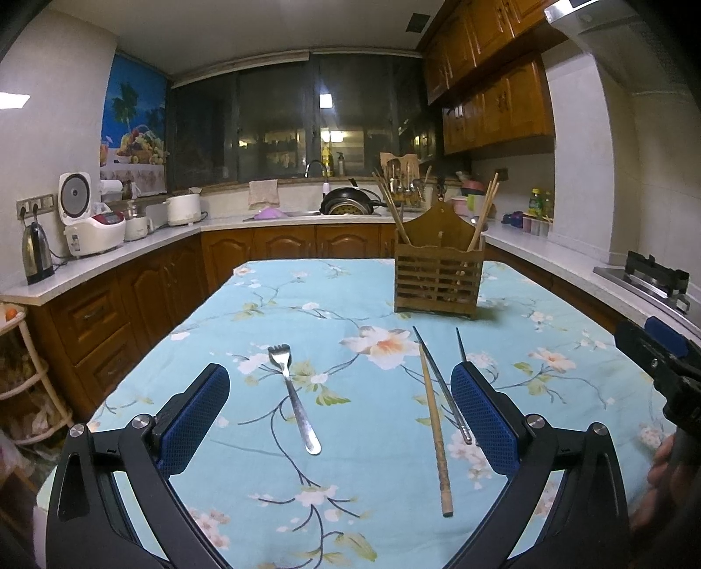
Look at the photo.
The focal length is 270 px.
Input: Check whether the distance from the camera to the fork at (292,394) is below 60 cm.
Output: Yes.
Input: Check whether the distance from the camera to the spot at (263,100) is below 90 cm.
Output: No.
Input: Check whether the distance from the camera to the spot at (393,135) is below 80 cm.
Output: No.
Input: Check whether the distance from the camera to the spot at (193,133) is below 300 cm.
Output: Yes.
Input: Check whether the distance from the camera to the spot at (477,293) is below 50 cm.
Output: Yes.
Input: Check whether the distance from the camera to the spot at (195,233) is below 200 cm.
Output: Yes.
